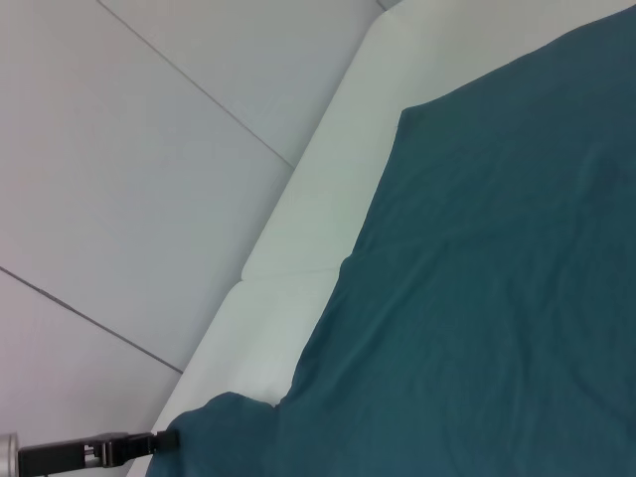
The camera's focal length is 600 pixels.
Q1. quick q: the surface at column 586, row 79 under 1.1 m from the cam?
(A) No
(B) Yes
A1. (B) Yes

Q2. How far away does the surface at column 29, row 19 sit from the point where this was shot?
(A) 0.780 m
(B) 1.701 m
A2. (A) 0.780 m

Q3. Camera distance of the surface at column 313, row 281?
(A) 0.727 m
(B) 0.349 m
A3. (A) 0.727 m

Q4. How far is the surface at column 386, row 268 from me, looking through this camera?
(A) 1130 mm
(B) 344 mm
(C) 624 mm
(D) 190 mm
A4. (C) 624 mm

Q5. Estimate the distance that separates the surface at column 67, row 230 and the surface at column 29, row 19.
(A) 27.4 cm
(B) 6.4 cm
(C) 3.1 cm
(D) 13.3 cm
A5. (A) 27.4 cm

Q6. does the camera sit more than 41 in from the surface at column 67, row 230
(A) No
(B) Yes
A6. (A) No

